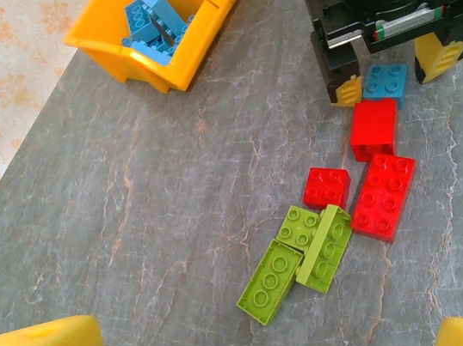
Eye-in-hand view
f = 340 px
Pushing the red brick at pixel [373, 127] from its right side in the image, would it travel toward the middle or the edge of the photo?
the middle
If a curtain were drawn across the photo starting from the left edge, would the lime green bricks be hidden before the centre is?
no
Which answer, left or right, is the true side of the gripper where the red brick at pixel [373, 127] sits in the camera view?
right
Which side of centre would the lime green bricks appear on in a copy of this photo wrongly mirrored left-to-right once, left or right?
left
